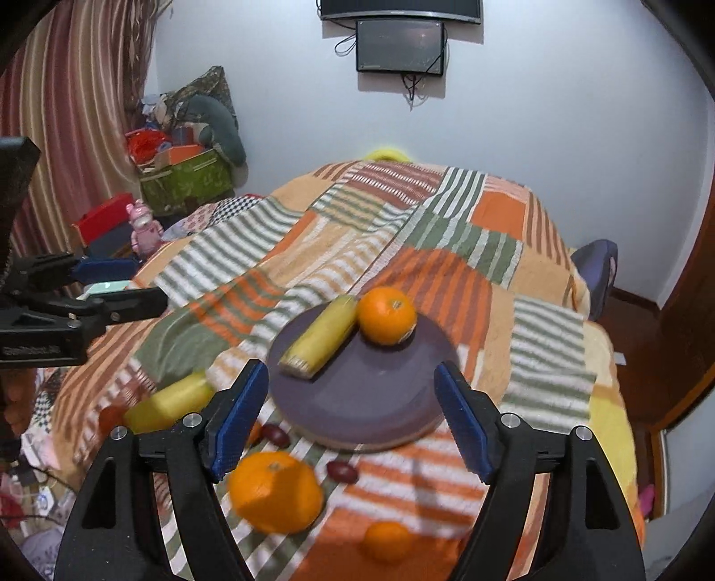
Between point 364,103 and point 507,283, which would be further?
point 364,103

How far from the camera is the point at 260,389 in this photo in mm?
95

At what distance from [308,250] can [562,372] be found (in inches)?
15.89

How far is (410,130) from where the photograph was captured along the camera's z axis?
3.696ft

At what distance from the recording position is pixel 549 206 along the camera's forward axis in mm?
1093

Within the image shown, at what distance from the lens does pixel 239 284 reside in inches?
14.10

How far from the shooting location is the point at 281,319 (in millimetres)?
319

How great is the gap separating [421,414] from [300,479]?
0.119 meters

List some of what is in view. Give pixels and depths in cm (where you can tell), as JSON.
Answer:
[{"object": "orange", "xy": [387, 316], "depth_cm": 27.5}, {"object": "dark purple plate", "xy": [366, 402], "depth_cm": 24.4}, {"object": "patchwork blanket", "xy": [446, 251], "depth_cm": 40.9}, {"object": "screen", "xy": [400, 45]}]

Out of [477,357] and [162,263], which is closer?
[477,357]

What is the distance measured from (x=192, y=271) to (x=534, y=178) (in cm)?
143.4

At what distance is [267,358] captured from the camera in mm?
270

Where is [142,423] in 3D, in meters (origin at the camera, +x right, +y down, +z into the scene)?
(-0.193, 0.118, 0.184)

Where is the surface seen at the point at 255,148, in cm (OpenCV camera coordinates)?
(-55.6, -88.1, 140.7)

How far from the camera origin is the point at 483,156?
3.551 feet

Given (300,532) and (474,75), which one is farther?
(474,75)

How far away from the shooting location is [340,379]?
265 mm

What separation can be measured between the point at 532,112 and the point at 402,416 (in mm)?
1383
